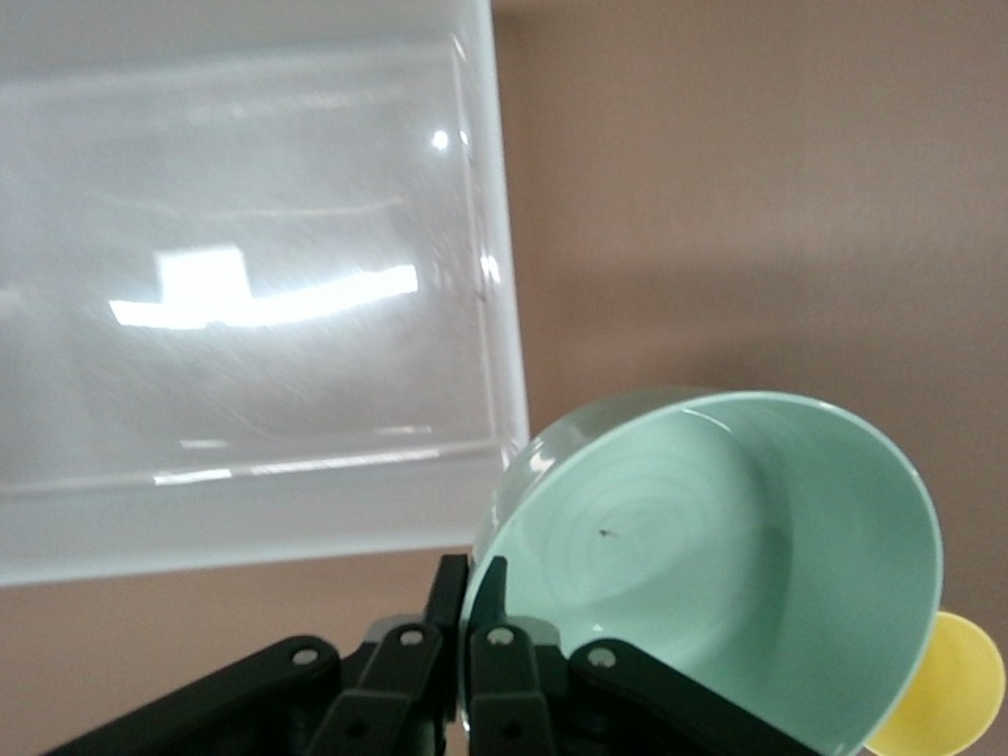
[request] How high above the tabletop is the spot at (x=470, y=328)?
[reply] It's 0 cm up.
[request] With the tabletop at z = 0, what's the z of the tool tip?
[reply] The drop is 17 cm.
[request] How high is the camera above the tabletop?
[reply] The camera is at 33 cm.
